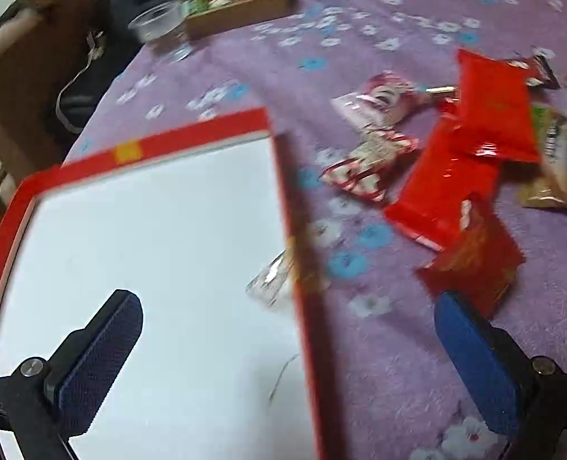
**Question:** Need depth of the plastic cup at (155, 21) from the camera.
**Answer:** 0.375 m

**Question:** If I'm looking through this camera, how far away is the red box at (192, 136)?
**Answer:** 0.266 m

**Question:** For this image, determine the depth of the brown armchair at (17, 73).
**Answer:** 0.915 m

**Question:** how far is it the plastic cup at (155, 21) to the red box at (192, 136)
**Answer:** 0.242 m

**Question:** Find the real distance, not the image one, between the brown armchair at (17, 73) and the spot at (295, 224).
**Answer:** 1.337 m

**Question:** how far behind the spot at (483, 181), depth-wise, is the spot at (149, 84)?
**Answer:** 0.200 m

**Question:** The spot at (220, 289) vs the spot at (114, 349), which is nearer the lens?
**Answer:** the spot at (114, 349)

